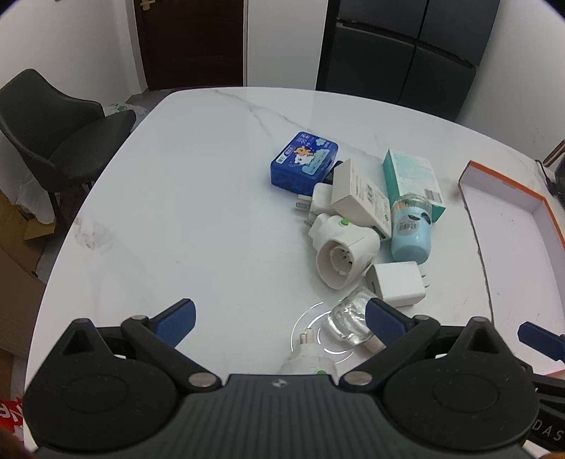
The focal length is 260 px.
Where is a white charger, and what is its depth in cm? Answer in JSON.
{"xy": [397, 282], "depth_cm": 22.8}
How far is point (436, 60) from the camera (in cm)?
91.8
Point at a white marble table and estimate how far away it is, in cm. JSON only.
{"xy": [198, 211], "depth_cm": 29.0}
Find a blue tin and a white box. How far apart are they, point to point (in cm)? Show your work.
Blue tin: at (304, 161), depth ≈ 30.2 cm
White box: at (360, 196), depth ≈ 24.1 cm
Difference across the image ≈ 7.1 cm
Depth difference = 30.2 - 24.1 = 6.1 cm
Distance = √(difference across the image² + depth difference²) = √(7.1² + 6.1²) = 9.4 cm
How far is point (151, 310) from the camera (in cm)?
22.0
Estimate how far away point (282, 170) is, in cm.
29.6
